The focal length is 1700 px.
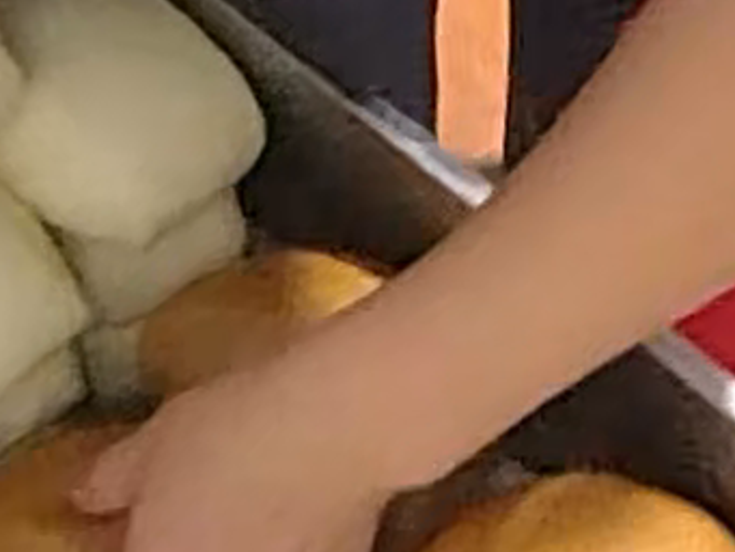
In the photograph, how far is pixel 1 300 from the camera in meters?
0.567

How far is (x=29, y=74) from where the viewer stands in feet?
1.839

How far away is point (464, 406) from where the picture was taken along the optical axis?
45.7cm

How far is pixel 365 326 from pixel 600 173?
0.078m

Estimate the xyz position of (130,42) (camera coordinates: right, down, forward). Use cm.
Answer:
(-7.9, -7.7, 57.4)

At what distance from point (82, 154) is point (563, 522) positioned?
20.1 cm

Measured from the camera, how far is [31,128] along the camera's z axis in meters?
0.562

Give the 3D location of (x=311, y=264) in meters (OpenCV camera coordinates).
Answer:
(-0.019, -0.004, 0.592)

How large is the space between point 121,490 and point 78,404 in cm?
11.4

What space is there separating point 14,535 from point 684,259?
0.246 m

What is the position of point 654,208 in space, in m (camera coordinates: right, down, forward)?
(0.071, -0.017, 0.422)

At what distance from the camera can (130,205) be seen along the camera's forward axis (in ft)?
1.861

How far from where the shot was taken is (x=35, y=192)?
0.562m

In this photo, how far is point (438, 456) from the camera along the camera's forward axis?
0.462 m

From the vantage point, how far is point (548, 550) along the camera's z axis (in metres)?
0.481

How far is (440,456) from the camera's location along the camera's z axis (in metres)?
0.462

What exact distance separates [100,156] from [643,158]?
21.2 cm
